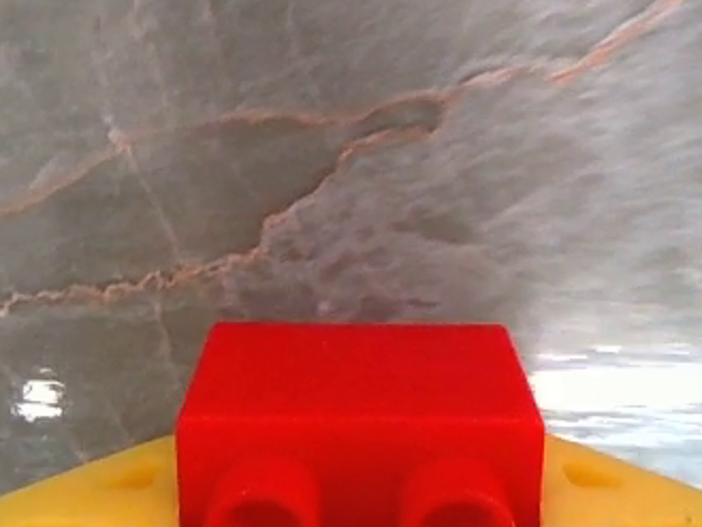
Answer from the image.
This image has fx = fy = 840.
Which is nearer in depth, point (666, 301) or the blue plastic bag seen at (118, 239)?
not found
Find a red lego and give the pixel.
(361, 500)
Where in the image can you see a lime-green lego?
not in view
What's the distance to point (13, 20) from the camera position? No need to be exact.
about 9 cm
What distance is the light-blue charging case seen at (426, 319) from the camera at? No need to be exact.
can't see any light-blue charging case
